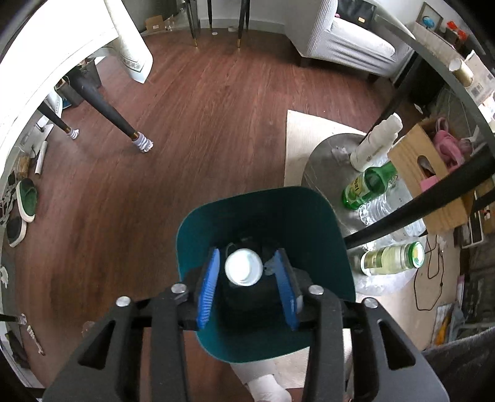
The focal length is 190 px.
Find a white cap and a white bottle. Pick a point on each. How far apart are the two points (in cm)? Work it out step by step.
White cap: pixel (243, 264), depth ≈ 10.7 cm
White bottle: pixel (380, 138), depth ≈ 33.8 cm
Gap in the image plane ≈ 36.2 cm
Depth gap = 33.8 − 10.7 = 23.1 cm
Total distance = √(gap in the image plane² + depth gap²) = √(36.2² + 23.1²) = 42.9 cm
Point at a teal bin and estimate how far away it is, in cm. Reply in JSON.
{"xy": [296, 216], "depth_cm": 33.2}
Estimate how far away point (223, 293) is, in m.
0.442
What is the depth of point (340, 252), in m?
0.241
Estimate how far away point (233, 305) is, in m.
0.432
